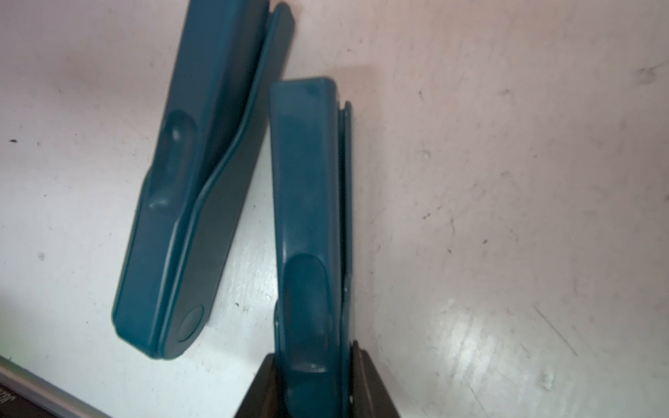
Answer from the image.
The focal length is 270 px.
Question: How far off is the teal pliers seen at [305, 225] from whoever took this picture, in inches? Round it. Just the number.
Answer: 3

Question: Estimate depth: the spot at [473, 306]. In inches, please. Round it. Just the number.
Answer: 4

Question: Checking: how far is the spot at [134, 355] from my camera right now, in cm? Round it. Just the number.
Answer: 14

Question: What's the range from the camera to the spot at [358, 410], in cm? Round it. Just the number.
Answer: 7

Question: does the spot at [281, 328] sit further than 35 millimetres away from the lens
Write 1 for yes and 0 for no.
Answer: 1

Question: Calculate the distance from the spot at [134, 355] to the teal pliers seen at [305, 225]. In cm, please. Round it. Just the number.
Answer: 14

